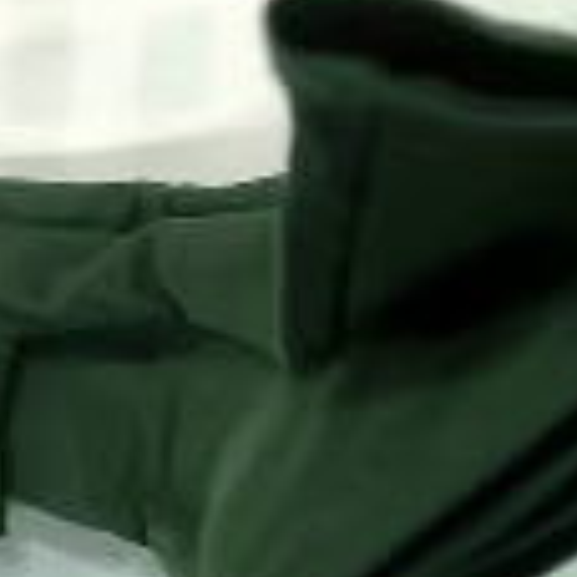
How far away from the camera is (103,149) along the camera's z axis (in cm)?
47.3

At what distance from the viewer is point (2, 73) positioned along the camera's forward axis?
50.9 centimetres

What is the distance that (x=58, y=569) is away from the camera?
471 millimetres

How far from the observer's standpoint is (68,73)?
0.485m

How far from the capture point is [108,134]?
18.57 inches

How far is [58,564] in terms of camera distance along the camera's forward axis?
18.55 inches

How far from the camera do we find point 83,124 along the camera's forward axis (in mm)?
480

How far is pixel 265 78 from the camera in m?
0.424
